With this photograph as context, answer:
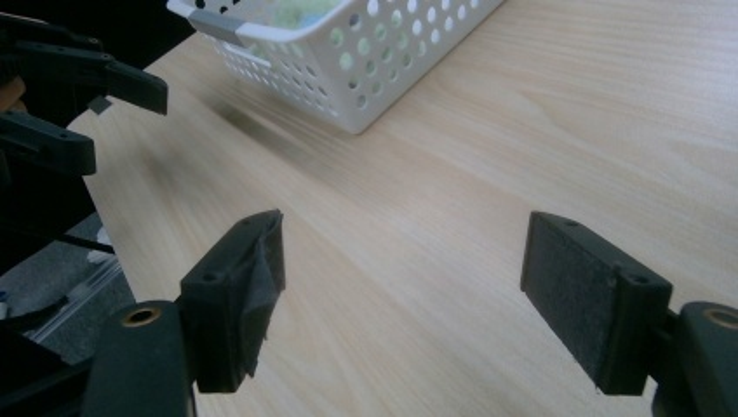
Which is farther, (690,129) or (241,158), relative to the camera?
(241,158)

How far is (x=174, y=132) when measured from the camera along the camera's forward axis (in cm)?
35.2

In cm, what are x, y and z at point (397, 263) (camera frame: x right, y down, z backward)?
(1.5, 2.8, -19.3)

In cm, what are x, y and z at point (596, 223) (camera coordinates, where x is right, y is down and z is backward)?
(10.3, 0.7, -17.1)

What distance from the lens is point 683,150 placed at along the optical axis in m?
0.177

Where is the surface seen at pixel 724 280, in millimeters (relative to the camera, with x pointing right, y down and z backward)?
(134, 27, -141)

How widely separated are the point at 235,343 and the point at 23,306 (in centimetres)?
172.1

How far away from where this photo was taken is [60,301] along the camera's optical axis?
1.230 meters

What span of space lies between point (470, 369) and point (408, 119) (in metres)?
0.162

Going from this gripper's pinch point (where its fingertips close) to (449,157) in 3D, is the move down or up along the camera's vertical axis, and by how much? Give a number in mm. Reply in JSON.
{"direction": "up", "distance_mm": 37}

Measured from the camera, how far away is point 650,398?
0.357 feet

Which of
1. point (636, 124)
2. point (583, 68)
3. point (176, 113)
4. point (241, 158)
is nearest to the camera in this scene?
point (636, 124)

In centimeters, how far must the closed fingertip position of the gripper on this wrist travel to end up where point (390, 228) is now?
9.5

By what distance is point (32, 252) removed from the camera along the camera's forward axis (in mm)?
1312

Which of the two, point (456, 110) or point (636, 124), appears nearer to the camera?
point (636, 124)

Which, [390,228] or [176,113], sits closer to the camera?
[390,228]

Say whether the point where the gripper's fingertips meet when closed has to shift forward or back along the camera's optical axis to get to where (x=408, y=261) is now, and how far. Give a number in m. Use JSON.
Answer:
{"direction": "forward", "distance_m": 0.079}

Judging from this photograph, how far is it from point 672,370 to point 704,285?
110mm

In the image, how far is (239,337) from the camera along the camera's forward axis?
7.2 centimetres

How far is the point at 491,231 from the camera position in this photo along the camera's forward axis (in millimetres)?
186

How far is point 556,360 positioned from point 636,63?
0.592 feet

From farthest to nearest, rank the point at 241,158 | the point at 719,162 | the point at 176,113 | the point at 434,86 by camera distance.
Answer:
the point at 176,113 → the point at 241,158 → the point at 434,86 → the point at 719,162

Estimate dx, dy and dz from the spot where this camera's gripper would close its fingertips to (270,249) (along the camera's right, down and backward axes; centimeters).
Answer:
(-3.2, 0.3, 2.3)

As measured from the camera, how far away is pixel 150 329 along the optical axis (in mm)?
60

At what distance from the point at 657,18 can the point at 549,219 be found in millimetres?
230

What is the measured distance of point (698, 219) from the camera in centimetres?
15.7

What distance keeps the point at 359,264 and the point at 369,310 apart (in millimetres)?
27
